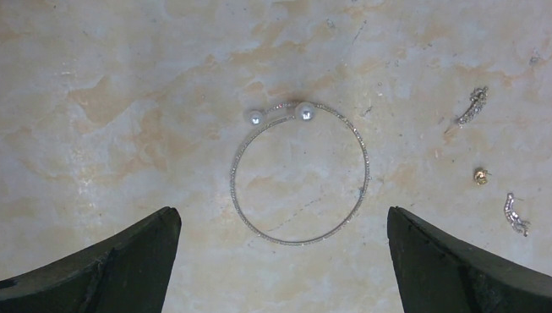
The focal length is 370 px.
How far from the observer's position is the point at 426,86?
0.28 meters

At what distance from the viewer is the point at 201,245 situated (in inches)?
11.21

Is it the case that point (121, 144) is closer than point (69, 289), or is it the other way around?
point (69, 289)

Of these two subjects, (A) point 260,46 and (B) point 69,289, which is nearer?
(B) point 69,289

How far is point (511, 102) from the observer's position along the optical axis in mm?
290

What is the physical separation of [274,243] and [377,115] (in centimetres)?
12.9

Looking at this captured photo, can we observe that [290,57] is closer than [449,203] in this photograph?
Yes

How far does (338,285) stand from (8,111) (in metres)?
0.28

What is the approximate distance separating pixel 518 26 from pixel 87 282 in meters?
0.33

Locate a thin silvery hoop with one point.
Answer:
(300,233)

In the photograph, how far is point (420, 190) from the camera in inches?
11.73

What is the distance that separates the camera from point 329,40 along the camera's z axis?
261mm

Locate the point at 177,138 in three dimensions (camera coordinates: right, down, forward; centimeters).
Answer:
(-7.0, -1.3, 26.4)

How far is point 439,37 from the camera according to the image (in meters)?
0.27

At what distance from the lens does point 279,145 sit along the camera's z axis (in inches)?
10.79

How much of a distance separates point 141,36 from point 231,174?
4.42 inches

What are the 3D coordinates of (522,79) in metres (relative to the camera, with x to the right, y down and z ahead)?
(0.196, -0.061, 0.286)

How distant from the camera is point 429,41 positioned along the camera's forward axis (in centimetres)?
27.0
